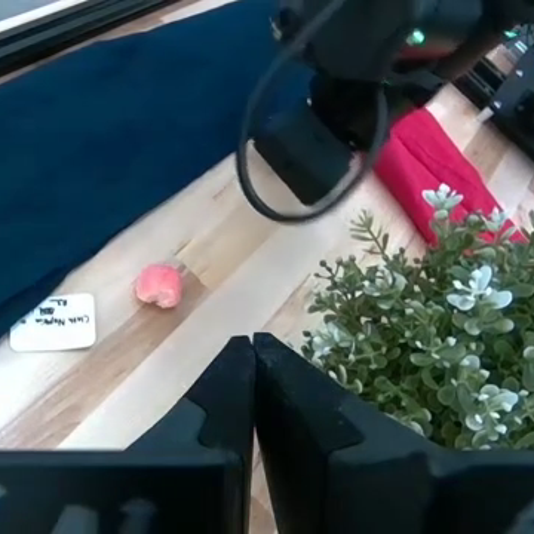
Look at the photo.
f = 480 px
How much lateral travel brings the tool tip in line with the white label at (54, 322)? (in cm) Looks like 10.3 cm to the left.
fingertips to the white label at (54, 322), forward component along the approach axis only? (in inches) It's 6.6 in.
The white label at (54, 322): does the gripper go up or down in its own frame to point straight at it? The gripper should go down.
